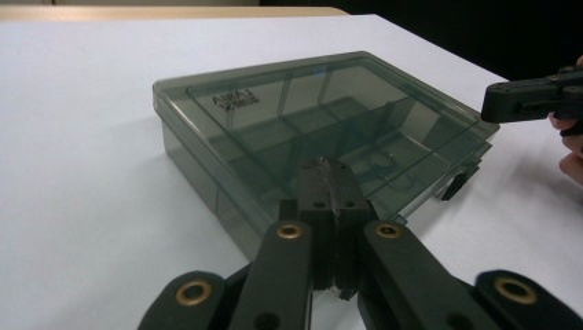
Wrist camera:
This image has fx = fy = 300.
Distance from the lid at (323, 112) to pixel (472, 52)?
0.837 metres
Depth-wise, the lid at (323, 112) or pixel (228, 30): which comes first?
The lid at (323, 112)
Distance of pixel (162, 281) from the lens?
0.131 metres
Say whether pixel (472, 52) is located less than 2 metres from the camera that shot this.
Yes
